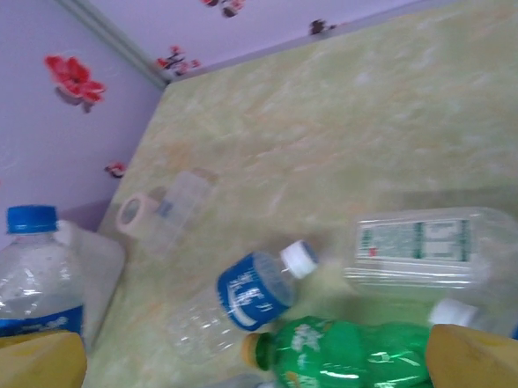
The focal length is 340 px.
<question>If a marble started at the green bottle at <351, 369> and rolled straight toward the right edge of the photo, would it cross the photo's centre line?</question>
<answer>No.</answer>
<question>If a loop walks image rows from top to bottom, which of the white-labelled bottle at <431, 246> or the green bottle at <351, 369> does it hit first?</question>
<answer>The white-labelled bottle.</answer>
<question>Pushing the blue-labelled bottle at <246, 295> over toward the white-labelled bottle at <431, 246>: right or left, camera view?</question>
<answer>Right.</answer>
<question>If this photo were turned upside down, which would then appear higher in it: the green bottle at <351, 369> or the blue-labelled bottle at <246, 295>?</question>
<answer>The green bottle.</answer>
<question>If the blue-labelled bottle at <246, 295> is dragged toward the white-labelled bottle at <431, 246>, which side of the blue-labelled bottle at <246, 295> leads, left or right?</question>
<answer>Right.</answer>
